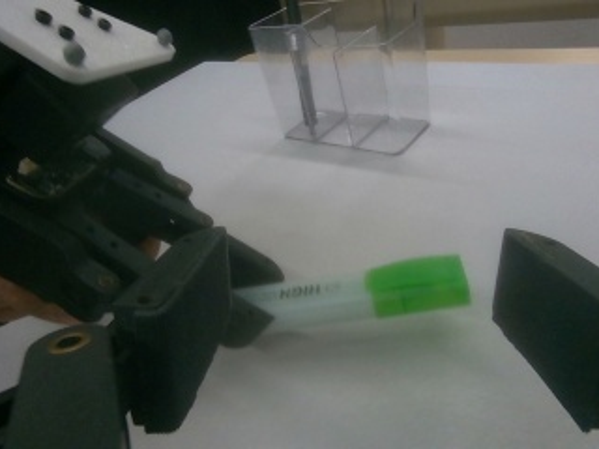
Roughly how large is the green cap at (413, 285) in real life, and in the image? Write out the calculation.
Physical size ≈ 4.0 cm
Edges: (370, 292), (465, 277)
Apparent size = sqrt((465 - 370)^2 + (292 - 277)^2) = 96 px
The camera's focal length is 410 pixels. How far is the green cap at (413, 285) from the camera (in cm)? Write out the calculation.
Depth = focal length * physical size / apparent size = 410 * 4.0 / 96 = 17.1 cm
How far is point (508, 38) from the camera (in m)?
1.544
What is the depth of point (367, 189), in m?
0.294
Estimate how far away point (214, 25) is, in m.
1.386
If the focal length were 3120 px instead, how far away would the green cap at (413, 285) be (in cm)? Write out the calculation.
Depth = focal length * physical size / apparent size = 3120 * 4.0 / 96 = 130.0 cm
